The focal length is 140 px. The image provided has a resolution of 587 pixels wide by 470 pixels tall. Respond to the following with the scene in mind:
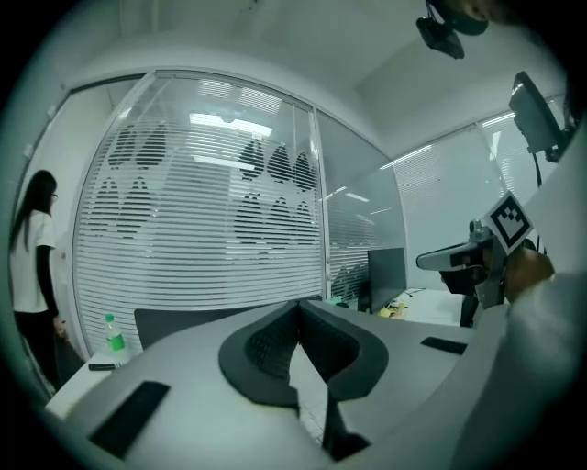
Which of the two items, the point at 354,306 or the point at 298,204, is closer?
the point at 298,204

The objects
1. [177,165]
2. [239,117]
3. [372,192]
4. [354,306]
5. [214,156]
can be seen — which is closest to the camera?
[177,165]

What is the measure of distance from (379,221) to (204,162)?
1300 millimetres

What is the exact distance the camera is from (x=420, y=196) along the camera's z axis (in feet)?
3.849

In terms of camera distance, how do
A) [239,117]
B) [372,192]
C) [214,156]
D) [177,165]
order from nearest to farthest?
1. [177,165]
2. [214,156]
3. [239,117]
4. [372,192]

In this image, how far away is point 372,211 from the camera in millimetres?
1056

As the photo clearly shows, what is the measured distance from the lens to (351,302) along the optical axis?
83.8 cm

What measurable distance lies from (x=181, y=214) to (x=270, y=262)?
0.437 meters

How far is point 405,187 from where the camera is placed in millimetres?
1316

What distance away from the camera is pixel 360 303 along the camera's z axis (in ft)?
2.544

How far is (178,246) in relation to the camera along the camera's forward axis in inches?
17.56

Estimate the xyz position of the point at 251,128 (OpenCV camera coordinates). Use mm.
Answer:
(-244, -604, 653)

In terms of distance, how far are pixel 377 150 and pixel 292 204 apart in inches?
53.95

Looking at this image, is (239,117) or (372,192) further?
(372,192)

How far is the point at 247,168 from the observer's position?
2.084 feet

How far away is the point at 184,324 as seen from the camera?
359mm

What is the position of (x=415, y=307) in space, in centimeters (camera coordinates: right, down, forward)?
(88.2, 53.8, 74.3)

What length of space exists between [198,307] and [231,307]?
0.132m

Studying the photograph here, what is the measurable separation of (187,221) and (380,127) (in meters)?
2.395

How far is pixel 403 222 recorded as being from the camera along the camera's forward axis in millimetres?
1344

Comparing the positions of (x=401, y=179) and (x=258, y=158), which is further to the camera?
(x=401, y=179)

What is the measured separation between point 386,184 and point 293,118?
3.653 feet

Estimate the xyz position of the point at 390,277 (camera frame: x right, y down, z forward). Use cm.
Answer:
(63.8, 29.1, 79.5)
